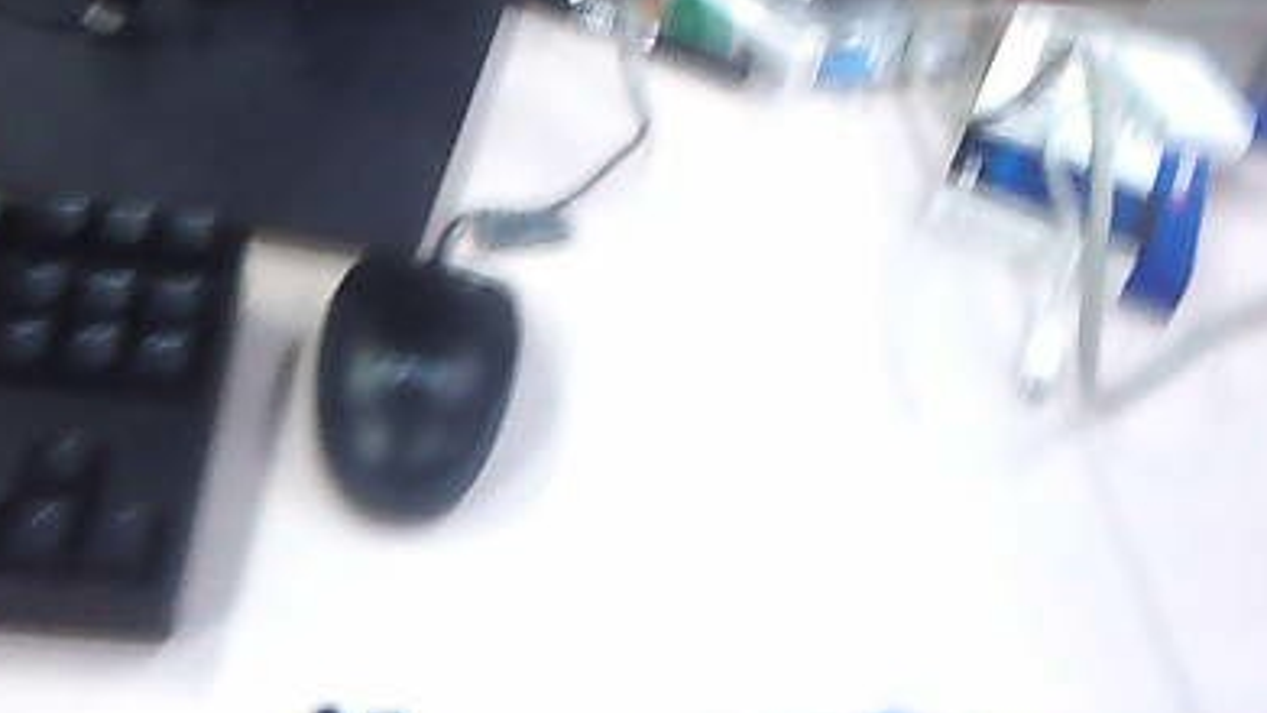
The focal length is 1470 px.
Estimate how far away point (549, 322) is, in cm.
50.5
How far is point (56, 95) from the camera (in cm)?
55.4
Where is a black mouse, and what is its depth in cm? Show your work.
Position in the image: (419, 335)
Opposite edges: (318, 366), (504, 412)
Size in the image = √((504 − 318)² + (412 − 366)²) = 192 px
Actual size ≈ 5.6 cm
Distance from the camera = focal length × actual size ÷ size in the image = 1470 × 5.6 ÷ 192 = 42.9 cm
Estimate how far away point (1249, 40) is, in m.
0.711
